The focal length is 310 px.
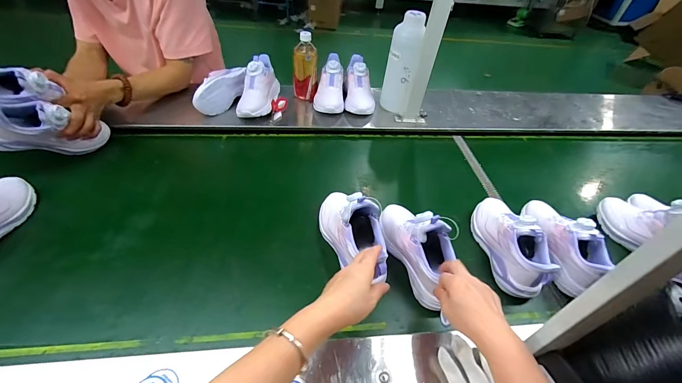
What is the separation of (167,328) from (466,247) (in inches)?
22.35

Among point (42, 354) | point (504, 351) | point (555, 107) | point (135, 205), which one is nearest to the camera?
point (504, 351)

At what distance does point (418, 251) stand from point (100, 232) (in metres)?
0.591

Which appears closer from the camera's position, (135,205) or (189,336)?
(189,336)

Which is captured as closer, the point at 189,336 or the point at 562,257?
the point at 189,336

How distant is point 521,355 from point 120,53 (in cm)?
115.0

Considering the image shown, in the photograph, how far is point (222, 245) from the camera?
618 mm

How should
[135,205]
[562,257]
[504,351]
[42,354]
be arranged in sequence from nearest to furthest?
[504,351] < [42,354] < [562,257] < [135,205]

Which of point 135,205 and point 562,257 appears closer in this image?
point 562,257

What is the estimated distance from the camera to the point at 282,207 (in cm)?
71.7

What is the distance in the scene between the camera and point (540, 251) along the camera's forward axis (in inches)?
22.09

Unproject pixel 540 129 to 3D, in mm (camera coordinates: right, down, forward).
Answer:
(605, -188, 940)

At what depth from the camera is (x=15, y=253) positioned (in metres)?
0.545

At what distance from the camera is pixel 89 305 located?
48.1 cm

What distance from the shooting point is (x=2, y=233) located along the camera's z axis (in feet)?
1.799

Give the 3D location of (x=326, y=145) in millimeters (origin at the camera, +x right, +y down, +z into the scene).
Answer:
(-39, -130, 871)

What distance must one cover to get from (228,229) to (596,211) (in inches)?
32.97

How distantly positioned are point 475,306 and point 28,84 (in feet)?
2.802

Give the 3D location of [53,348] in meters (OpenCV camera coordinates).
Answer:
(-0.404, 0.220, 0.436)

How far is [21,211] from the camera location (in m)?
0.577

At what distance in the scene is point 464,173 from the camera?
31.90 inches

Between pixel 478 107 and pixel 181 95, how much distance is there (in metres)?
0.928

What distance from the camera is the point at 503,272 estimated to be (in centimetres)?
56.8
